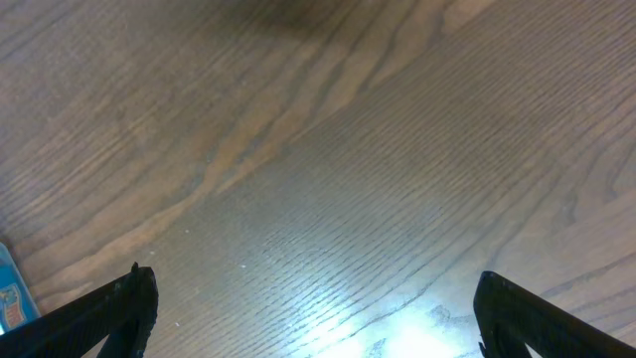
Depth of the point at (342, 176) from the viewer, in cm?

26.3

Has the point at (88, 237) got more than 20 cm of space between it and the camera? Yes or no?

yes

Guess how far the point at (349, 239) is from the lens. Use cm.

26.8

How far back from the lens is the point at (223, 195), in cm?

26.9

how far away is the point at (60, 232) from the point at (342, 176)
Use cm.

25.2

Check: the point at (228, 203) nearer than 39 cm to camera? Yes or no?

yes

